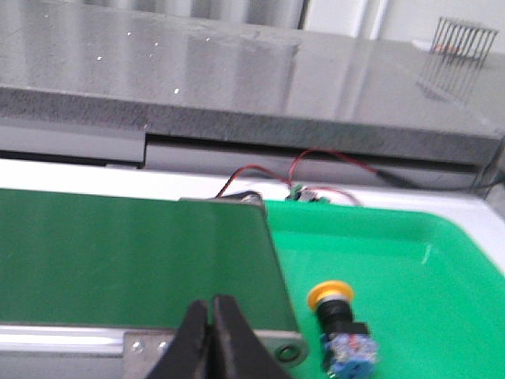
Question: How far forward until the jaws are level with the bright green tray seen at (430, 293), in cm?
Answer: 28.2

Question: Quick one: lateral offset from the jaws to the bright green tray seen at (430, 293), in cm?
Answer: right 20.6

